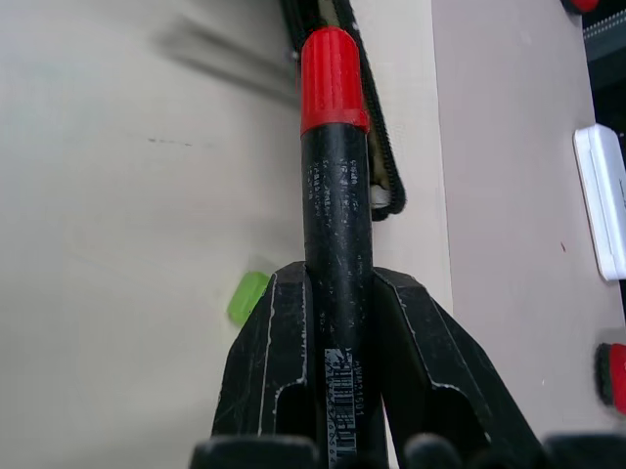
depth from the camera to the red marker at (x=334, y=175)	9.1 centimetres
